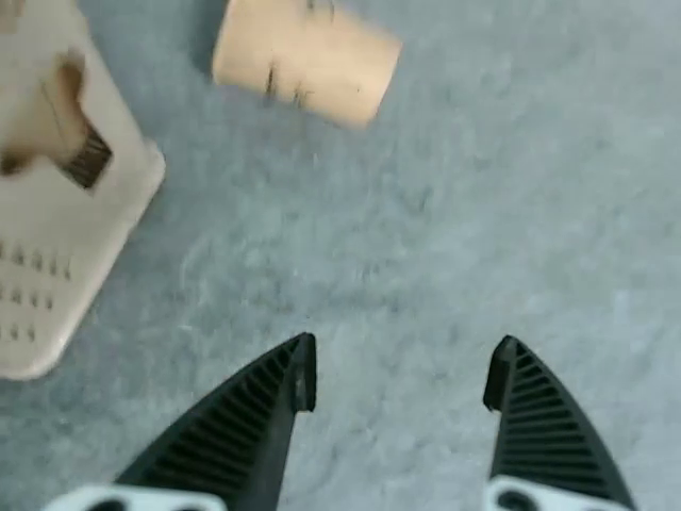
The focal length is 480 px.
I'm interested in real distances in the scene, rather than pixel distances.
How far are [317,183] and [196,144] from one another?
0.075 meters

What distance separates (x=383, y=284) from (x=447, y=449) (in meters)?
0.100

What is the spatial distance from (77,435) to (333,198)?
185mm

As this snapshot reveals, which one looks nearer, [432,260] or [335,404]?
[335,404]

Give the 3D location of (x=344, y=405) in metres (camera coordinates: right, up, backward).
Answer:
(-0.005, -0.083, -0.269)

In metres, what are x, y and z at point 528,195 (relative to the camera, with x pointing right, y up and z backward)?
(0.115, 0.040, -0.315)

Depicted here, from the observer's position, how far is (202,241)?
0.896 feet

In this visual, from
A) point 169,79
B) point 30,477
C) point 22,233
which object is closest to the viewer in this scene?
point 22,233

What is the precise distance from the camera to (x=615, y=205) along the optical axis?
32.4 centimetres

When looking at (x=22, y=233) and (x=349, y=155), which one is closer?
(x=22, y=233)

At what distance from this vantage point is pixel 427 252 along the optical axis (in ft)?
0.967

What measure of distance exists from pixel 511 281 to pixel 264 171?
0.545 ft

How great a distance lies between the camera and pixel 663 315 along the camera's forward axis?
314 mm

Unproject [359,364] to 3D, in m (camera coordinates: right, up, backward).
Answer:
(0.003, -0.062, -0.274)

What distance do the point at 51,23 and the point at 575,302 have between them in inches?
11.74

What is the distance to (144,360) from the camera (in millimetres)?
255

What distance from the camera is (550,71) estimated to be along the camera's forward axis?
0.336 m

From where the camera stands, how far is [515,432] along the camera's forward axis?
91 millimetres

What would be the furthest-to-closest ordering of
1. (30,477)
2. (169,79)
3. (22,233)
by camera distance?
1. (169,79)
2. (30,477)
3. (22,233)

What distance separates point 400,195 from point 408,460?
155 millimetres

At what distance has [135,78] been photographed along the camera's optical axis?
0.939 feet

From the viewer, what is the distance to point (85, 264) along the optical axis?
24.0cm

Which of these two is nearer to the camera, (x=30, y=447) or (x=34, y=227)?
(x=34, y=227)
